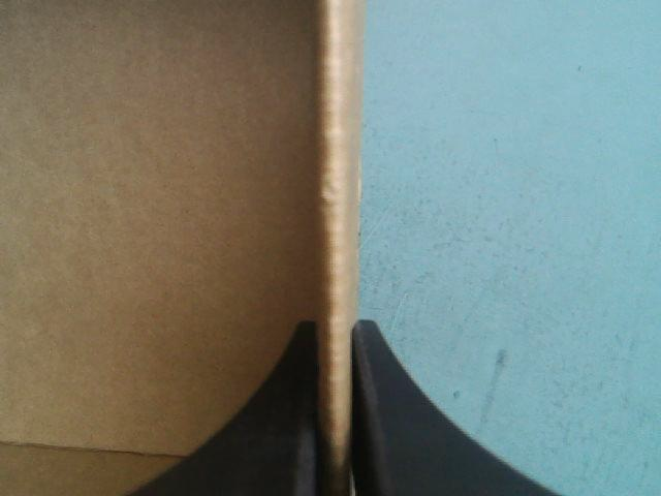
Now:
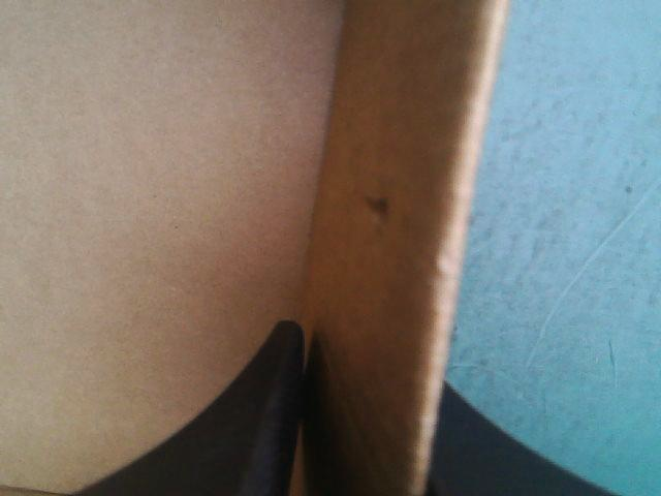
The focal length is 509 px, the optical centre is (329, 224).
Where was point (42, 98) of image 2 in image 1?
[66, 176]
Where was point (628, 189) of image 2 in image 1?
[357, 233]
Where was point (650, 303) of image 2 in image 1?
[373, 292]
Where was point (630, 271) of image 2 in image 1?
[361, 274]
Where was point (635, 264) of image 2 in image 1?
[364, 270]
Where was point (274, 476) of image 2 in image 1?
on the gripper
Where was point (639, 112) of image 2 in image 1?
[360, 196]
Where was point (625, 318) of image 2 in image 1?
[361, 300]
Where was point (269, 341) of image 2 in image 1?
on the gripper
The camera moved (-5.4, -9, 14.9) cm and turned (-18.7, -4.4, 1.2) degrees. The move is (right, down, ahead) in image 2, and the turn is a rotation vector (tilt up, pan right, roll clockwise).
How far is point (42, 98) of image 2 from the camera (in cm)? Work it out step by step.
Same point in image 1: (66, 176)
Lens distortion: small
Corrected for the turn = (66, 176) rotated by (18.7, 4.4, -1.2) degrees = (91, 7)
Parallax in y = 7 - 98 = -91 px
Pixels from centre = 7 - 224 = -217 px
Depth = (focal length × move down - pixels from centre × move ahead) / parallax = (509 × (-9) - (-217) × 14.9) / (-91) = (-4581 - (-3233.3)) / (-91) = -1347.7 / (-91) = 14.8 cm
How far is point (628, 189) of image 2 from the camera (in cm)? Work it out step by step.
Same point in image 1: (357, 233)
Lens distortion: small
Corrected for the turn = (357, 233) rotated by (18.7, 4.4, -1.2) degrees = (398, 60)
Parallax in x = 398 - 628 = -230 px
Pixels from centre = 398 - 329 = 69 px
Depth = (focal length × move right - pixels from centre × move ahead) / parallax = (509 × (-5.4) - 69 × 14.9) / (-230) = (-2748.6 - 1028.1) / (-230) = -3776.7 / (-230) = 16.4 cm
